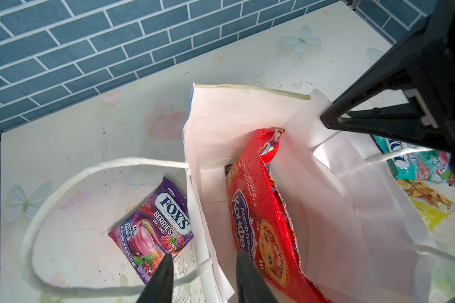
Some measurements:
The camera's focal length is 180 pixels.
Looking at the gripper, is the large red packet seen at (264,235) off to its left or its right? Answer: right
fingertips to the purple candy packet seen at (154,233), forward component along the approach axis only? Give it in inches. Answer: approx. 7.5 in
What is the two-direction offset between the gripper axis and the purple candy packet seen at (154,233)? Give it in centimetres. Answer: left by 10.0 cm, down by 20.8 cm
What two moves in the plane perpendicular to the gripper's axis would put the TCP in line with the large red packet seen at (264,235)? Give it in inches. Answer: right by 3.0 in, down by 4.2 in
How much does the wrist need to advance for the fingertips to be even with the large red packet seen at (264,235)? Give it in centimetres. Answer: approx. 10.0 cm
